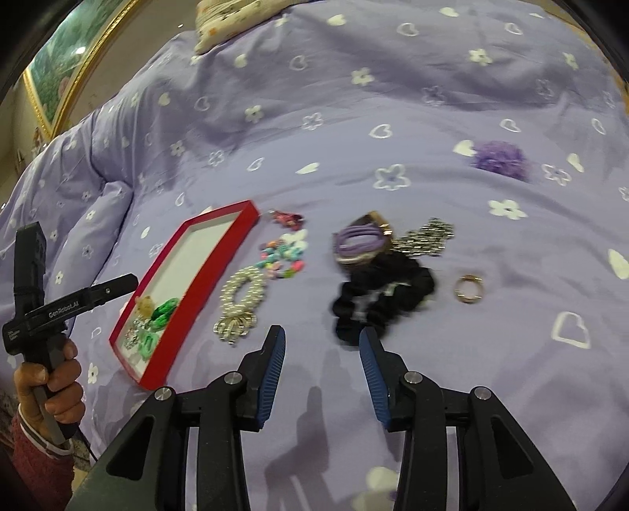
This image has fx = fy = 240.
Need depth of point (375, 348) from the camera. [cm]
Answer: 9.9 centimeters.
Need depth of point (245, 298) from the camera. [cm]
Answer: 23.2 centimeters.
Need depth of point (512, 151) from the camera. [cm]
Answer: 19.3 centimeters.
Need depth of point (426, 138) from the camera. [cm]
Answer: 30.7 centimeters.
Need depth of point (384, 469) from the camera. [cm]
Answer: 10.0 centimeters.
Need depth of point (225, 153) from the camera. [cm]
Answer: 48.9 centimeters.
